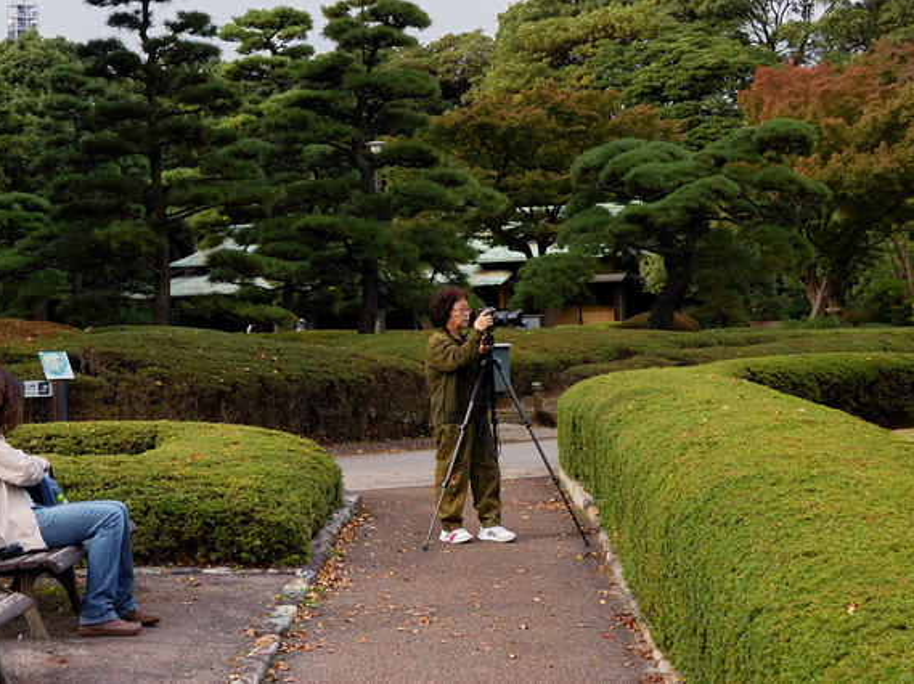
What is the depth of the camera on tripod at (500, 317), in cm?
757.4
